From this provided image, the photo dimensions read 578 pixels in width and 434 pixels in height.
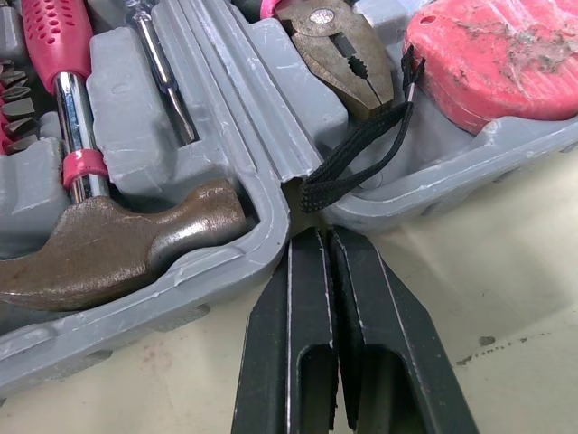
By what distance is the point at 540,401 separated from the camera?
0.267 ft

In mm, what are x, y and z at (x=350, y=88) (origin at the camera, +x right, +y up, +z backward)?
(19, 39, -107)

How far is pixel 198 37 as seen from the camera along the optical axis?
117 millimetres

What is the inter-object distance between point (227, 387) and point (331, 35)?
0.11 m

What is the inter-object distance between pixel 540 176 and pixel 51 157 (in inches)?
5.56

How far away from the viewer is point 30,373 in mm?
72

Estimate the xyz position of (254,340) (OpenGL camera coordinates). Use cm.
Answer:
(-0.6, -2.2, -6.2)

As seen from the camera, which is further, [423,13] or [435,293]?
[423,13]

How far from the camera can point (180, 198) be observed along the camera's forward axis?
10.3 centimetres

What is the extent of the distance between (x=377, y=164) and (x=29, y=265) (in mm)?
87

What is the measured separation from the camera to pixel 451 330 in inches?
3.52

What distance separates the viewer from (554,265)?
0.306 ft

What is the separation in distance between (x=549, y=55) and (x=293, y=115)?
0.08 meters

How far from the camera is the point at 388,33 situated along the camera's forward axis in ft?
0.40

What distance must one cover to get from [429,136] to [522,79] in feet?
0.10

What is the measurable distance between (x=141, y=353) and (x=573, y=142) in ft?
0.42

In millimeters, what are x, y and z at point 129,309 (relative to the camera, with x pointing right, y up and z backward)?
(-35, -21, -77)

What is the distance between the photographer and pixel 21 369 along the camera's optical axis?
2.83 inches

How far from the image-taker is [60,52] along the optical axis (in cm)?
11.8
